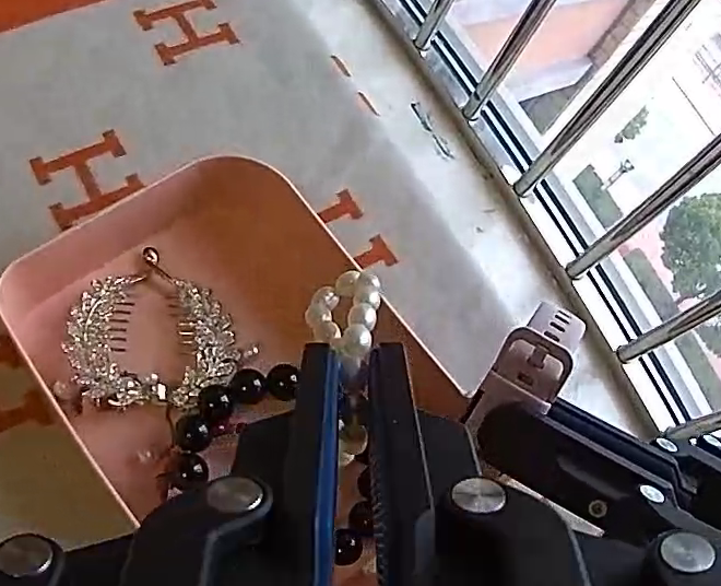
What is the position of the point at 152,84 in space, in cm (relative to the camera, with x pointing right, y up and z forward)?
(-10.8, 10.6, 32.5)

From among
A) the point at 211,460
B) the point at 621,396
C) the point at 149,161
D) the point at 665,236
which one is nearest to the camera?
the point at 211,460

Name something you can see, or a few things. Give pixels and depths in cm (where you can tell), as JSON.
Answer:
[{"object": "pearl necklace", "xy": [350, 313]}, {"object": "pink tray", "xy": [137, 209], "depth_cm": 26.1}, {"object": "silver hair comb", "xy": [148, 335], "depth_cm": 27.5}]

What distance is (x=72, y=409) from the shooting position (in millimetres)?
257

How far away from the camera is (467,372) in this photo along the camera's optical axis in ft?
1.04

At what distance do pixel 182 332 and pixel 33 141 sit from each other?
12.5 cm

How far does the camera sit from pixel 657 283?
0.68 meters

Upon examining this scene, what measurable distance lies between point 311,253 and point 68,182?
12.3cm

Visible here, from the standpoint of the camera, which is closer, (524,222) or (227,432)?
(227,432)

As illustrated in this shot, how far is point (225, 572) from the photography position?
74 mm

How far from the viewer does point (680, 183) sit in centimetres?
58.2

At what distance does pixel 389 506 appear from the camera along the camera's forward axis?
0.08 metres

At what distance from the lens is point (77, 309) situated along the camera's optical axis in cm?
26.2

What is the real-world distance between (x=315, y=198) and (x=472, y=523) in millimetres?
265

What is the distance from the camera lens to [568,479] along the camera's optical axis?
157 mm

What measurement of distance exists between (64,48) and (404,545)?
332 millimetres

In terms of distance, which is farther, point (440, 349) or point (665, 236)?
point (665, 236)

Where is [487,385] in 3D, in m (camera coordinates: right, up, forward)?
(0.034, -0.025, 0.177)
